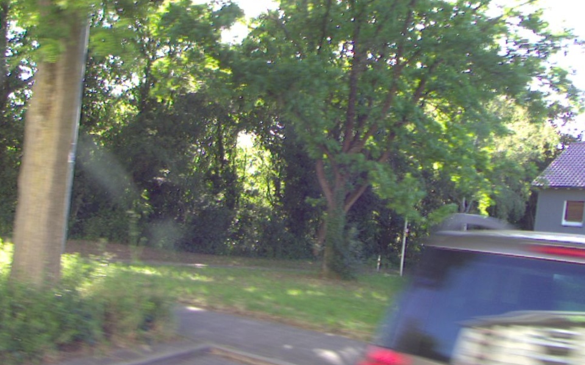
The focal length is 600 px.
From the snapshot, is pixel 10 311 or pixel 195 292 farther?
pixel 195 292

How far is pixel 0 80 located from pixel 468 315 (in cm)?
2218

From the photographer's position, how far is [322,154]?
1856 centimetres

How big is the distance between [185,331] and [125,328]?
1.08 m

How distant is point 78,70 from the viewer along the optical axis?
6562 mm

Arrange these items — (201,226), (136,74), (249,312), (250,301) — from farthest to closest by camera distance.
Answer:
(201,226) > (250,301) > (249,312) > (136,74)

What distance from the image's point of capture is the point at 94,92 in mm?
26834

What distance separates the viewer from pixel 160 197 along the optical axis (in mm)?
31163

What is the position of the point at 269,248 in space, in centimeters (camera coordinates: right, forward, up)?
(-118, 2925, -314)

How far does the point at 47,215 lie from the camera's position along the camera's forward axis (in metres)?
6.20

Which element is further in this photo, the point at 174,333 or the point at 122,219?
the point at 122,219

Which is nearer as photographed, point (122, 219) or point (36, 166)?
point (36, 166)

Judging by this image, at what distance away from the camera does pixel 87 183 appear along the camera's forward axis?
19.8 m

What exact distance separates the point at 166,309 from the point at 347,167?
512 inches

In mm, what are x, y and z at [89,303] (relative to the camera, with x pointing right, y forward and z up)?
(-2146, 6082, -1217)

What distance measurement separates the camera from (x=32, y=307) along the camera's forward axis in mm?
5333

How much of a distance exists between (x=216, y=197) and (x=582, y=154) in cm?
2386

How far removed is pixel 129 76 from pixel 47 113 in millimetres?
1090

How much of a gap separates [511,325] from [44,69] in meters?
5.65

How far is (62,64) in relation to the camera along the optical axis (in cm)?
634

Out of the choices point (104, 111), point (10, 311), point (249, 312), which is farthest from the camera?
point (104, 111)

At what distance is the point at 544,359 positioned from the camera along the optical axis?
3415 mm

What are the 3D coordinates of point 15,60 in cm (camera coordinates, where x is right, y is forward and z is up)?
(-265, 565, 113)
